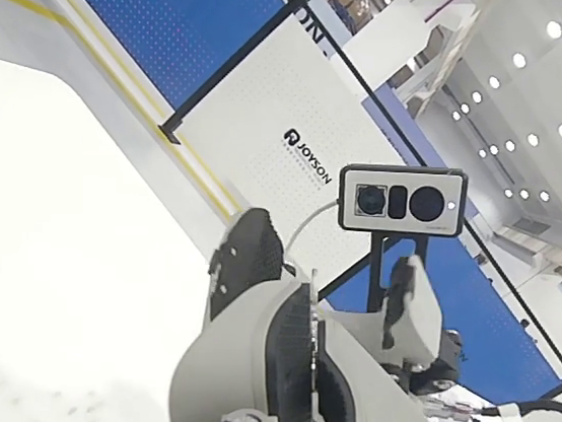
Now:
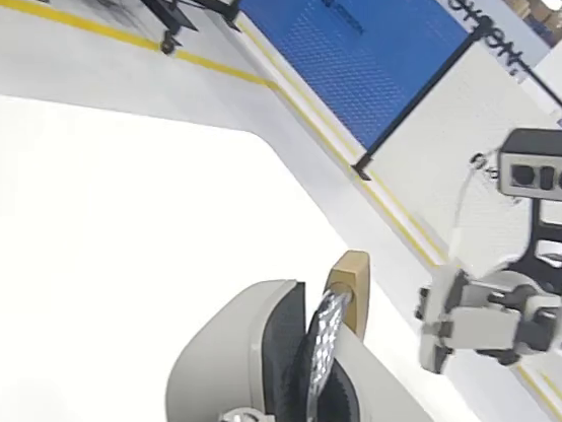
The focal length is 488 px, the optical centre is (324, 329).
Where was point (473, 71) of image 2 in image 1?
[286, 44]
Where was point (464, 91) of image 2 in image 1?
[277, 64]
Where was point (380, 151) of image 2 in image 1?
[191, 114]
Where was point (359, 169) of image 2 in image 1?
[167, 131]
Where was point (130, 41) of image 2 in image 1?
out of view
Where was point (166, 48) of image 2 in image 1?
out of view
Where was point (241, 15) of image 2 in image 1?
out of view
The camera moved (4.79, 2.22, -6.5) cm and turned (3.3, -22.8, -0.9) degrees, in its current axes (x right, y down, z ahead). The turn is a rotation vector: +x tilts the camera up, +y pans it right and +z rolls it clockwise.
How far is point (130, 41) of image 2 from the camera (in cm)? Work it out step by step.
In image 1: out of view, so can't triangulate
Estimated depth ≈ 218.8 cm
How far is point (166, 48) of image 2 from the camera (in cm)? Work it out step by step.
In image 1: out of view, so can't triangulate
Estimated depth ≈ 232.7 cm
